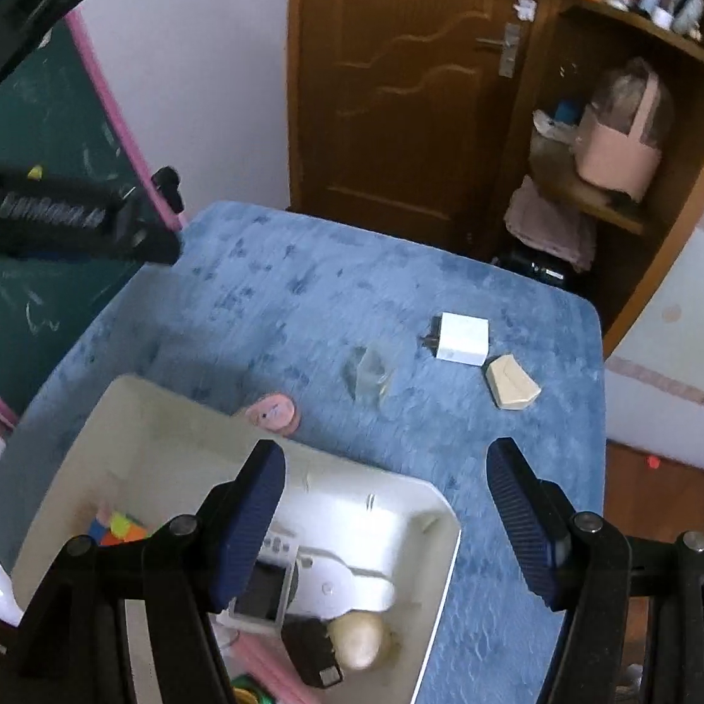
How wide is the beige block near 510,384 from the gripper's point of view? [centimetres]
6.4
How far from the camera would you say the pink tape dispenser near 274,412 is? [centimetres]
36.1
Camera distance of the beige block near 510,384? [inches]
15.7
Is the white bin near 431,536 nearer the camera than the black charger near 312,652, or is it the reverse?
black charger
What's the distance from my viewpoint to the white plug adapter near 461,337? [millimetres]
423
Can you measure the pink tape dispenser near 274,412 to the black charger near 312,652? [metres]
0.222
